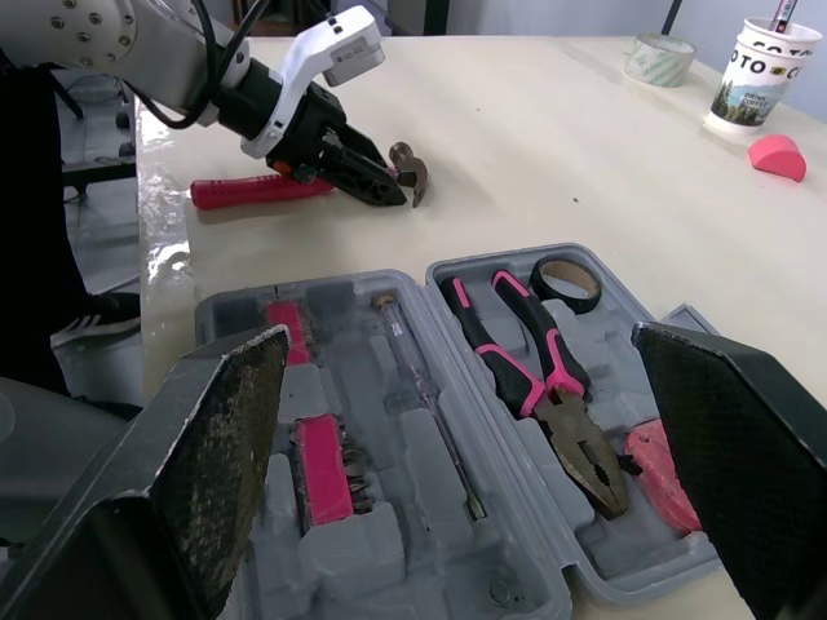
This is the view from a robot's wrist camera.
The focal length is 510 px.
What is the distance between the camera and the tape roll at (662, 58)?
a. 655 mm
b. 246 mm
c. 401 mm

a

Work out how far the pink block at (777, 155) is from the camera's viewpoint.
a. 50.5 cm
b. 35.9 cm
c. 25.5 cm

a

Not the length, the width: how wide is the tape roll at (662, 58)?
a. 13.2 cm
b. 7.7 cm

b

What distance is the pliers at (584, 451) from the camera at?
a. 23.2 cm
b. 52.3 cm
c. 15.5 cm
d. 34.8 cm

a

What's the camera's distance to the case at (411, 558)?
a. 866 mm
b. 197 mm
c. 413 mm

b

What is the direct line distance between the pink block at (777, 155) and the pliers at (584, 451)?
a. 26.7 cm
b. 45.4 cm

b

